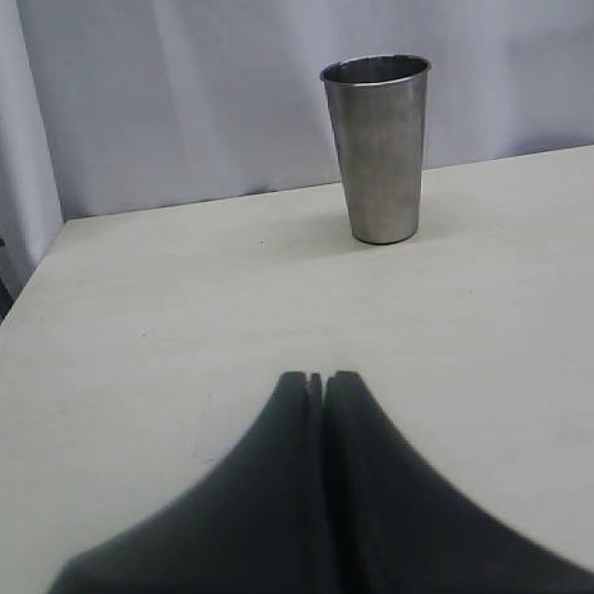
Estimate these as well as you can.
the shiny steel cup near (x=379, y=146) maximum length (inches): 6.6
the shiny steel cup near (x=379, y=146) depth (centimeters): 50.0
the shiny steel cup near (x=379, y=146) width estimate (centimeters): 7.2
